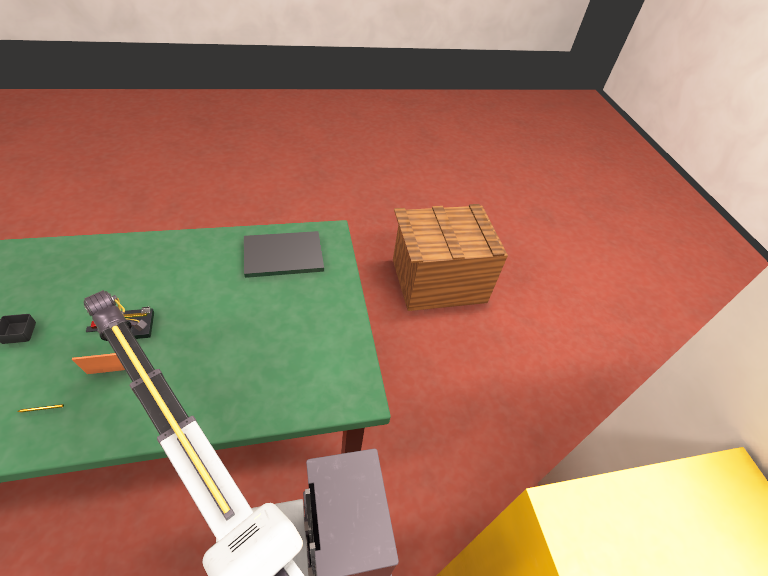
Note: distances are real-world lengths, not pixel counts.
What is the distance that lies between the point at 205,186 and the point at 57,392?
2.335m

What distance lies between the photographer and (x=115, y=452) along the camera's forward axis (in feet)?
4.631

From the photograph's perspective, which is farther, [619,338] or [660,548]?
[619,338]

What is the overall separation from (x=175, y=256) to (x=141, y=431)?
0.779m

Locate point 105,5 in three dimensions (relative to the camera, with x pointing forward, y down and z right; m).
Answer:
(4.694, -2.885, -2.844)

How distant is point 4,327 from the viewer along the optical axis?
5.352ft

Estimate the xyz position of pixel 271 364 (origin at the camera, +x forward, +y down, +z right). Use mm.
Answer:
(1664, 277, -407)

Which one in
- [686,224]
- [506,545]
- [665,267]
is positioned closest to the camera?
[506,545]

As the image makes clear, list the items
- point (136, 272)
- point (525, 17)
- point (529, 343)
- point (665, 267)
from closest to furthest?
point (136, 272)
point (529, 343)
point (665, 267)
point (525, 17)

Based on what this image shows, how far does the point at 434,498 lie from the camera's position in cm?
220.5

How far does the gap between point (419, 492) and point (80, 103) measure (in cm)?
434.9

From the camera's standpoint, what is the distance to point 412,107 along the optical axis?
467.0 centimetres

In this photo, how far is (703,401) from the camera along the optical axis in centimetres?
131.7

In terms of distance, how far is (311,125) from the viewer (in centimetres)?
425.9

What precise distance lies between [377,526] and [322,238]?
1.383m

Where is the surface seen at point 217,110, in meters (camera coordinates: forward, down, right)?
(4.266, -1.648, -1.546)

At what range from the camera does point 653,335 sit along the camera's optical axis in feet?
9.878

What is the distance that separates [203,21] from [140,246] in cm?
414.3

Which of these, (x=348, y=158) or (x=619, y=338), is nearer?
(x=619, y=338)

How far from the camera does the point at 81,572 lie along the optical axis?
1.878 m

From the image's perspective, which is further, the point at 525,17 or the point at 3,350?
the point at 525,17

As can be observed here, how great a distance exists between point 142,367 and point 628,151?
477.1cm

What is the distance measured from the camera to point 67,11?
15.316 ft
